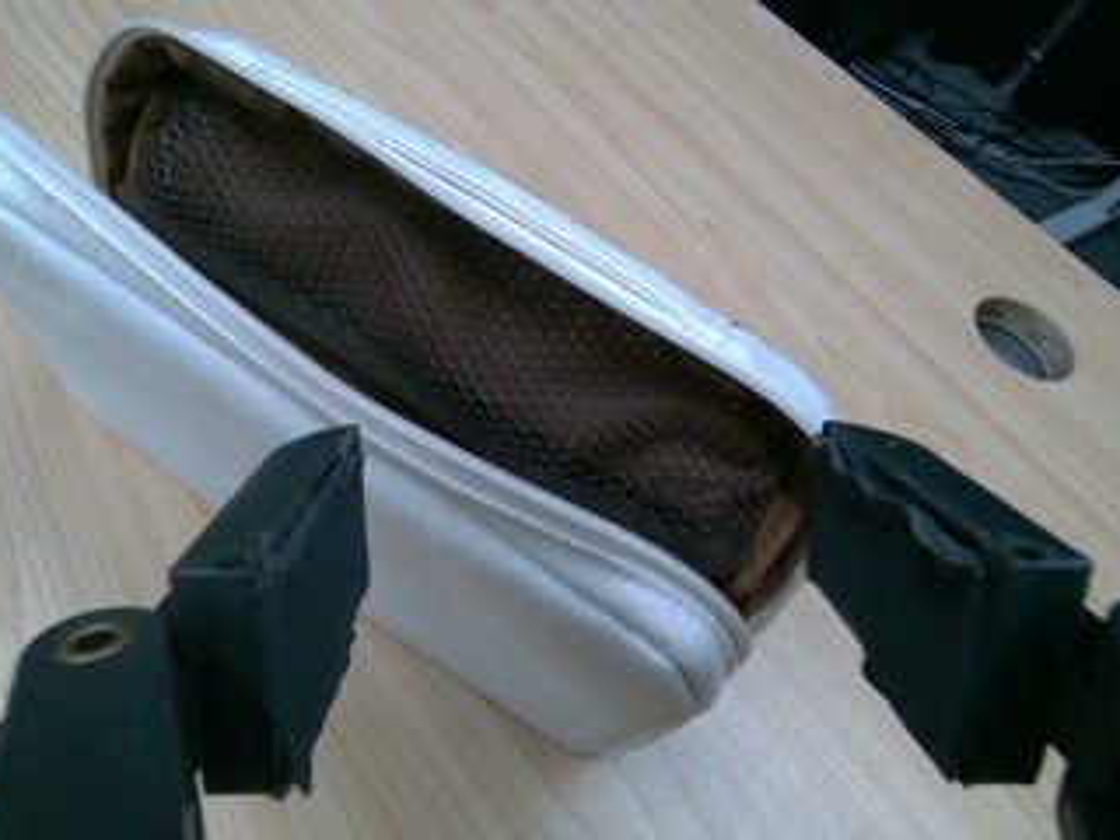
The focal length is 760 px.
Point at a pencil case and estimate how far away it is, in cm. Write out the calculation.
Position in the image: (295, 278)
Opposite edges: (91, 163), (769, 615)
Span in pixels = sqrt((769 - 91)**2 + (615 - 163)**2) = 815 px
True span ~ 22.1 cm
Distance = focal length * true span / span in pixels = 760 * 22.1 / 815 = 20.6 cm
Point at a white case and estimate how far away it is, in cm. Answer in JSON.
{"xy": [561, 614], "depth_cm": 13.0}
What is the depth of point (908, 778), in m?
0.223
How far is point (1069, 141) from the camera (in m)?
1.846
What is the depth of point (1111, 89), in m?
1.759
